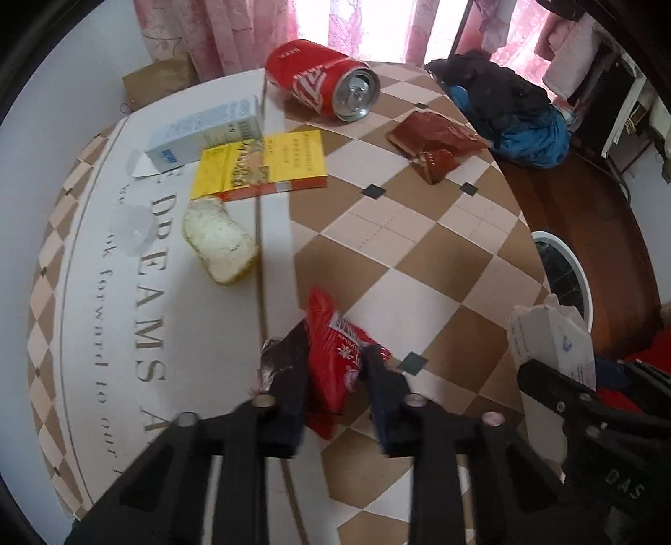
Distance of the red snack wrapper at pixel (335,377) from the lens? It may not be in the frame, in which case answer "missing".
Around 100 millimetres
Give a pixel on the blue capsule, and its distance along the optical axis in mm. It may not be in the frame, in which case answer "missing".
missing
How long would a straight line from the point at (413,271) to the bread slice at pixel (219,243) be? It may not be in the frame, in which case answer "missing".
Around 125 millimetres
The point at (160,243) closer than 350 millimetres to the lens?
Yep
Give a pixel on a chequered tablecloth, and its distance along the optical axis in mm. It may not be in the frame, in which case answer "missing".
(419,251), 160 millimetres
Locate a yellow box with one point. It may not be in the frame, in which case answer "missing".
(260,167)
